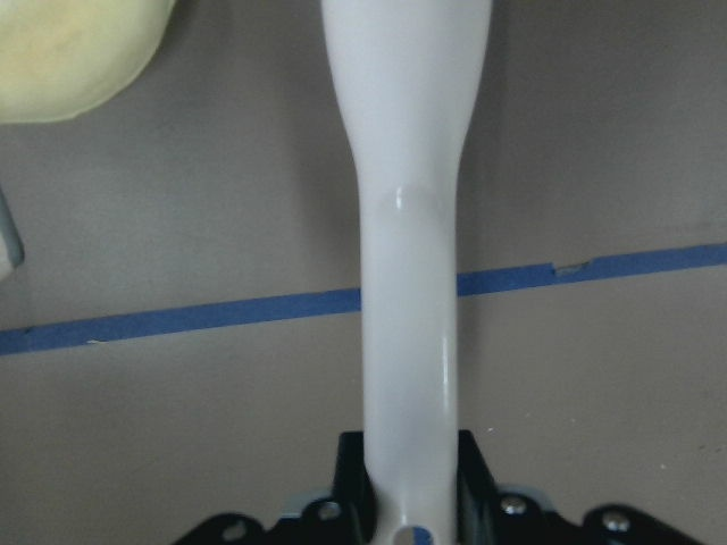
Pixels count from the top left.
- farther object (pixel [98, 166] | pixel [373, 135]): pixel [98, 166]
- camera-to-pixel [553, 159] distance (inches): 7.5
- distance pixel [312, 305] to pixel [661, 101] (inches): 5.7
- pixel [661, 101] z distance from camera (inches): 7.3
- pixel [249, 340] camera range (inches): 7.9
- pixel [603, 161] depth estimate (inches): 7.6
